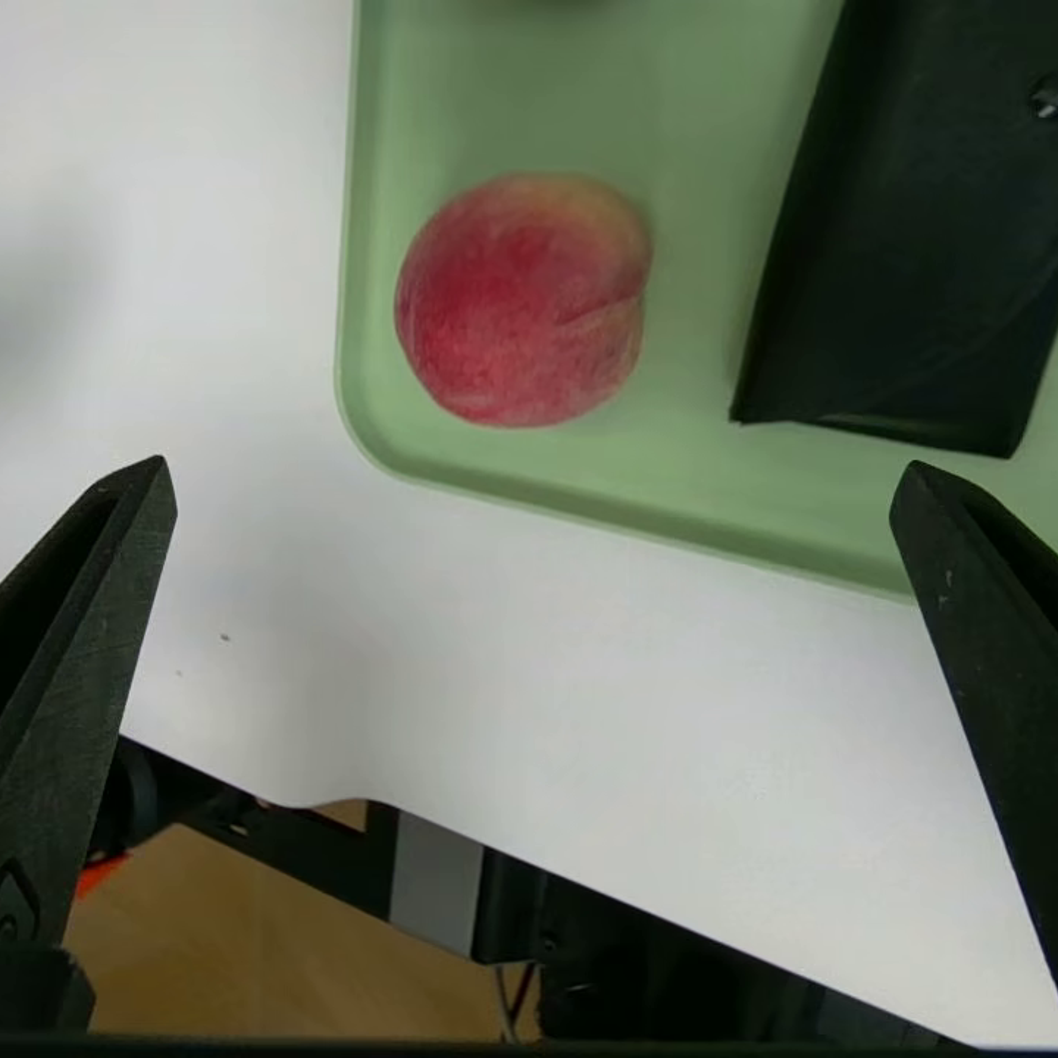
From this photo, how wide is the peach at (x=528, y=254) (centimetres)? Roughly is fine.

7 cm.

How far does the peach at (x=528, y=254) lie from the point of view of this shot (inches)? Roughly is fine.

9 in.

